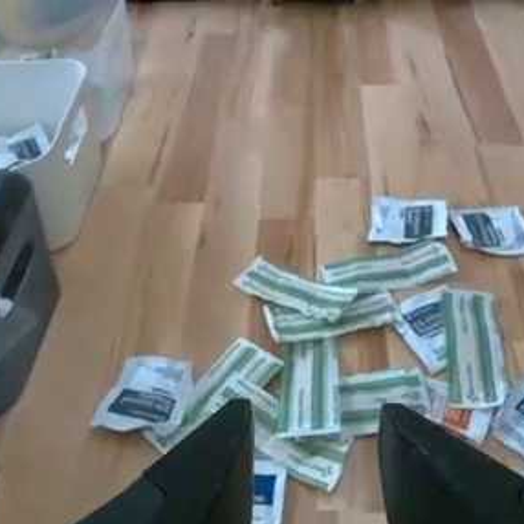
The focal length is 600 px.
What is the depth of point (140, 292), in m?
0.407
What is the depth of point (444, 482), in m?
0.076
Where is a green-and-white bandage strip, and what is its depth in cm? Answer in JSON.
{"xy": [405, 268], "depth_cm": 40.9}
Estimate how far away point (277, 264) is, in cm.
41.7
